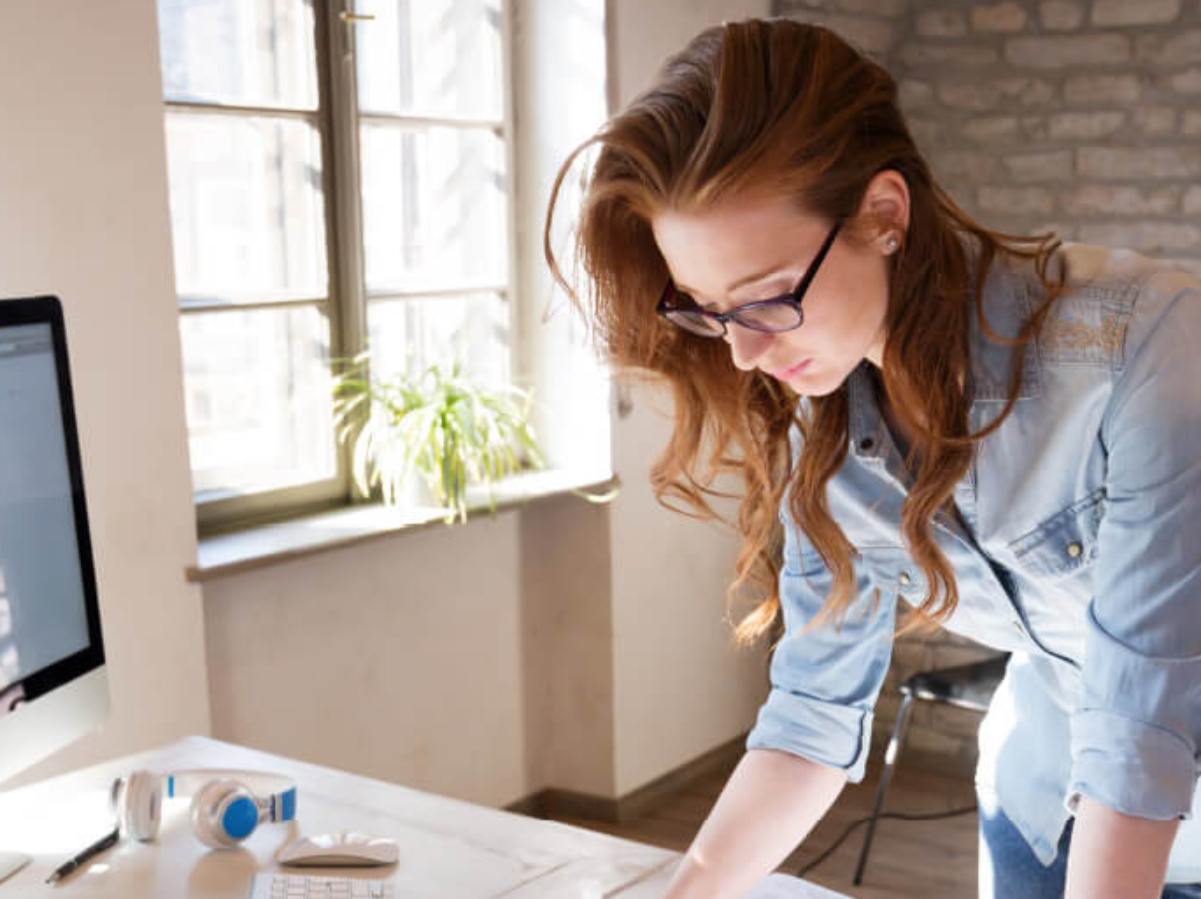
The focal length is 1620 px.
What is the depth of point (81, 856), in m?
1.55
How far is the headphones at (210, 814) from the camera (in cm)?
160.9
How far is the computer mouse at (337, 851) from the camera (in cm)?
154.6
